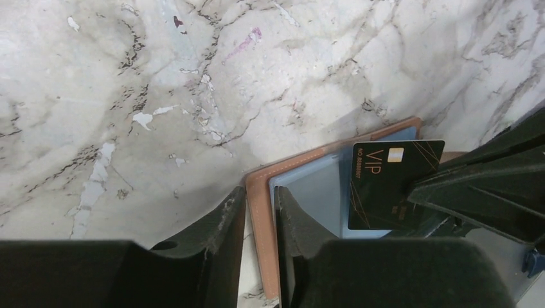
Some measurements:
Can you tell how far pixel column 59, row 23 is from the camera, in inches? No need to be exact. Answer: 4 in from the camera.
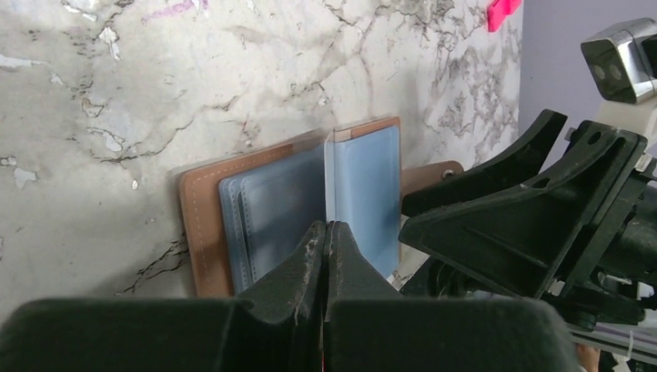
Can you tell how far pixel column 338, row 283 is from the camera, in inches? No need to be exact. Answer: 3 in from the camera.
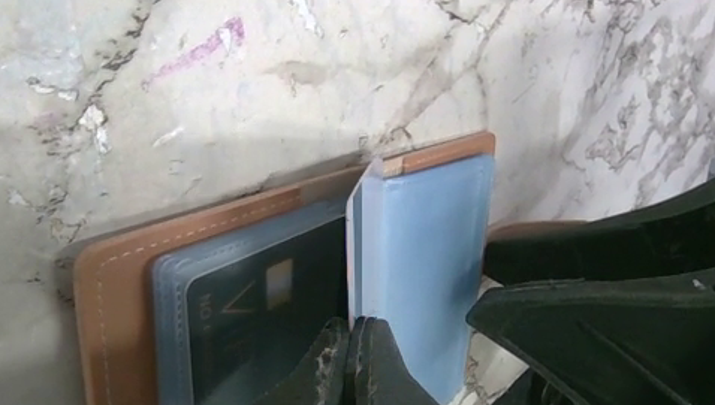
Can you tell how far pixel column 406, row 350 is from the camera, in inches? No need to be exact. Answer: 9 in from the camera.
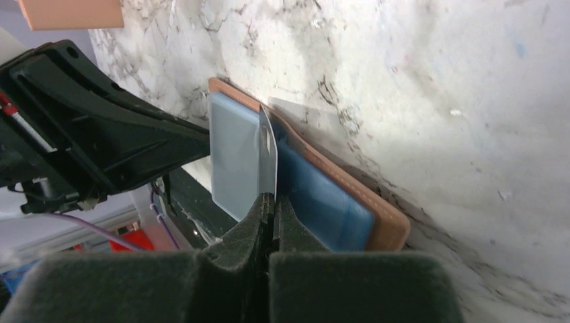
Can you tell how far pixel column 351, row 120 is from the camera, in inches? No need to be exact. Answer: 5 in from the camera.
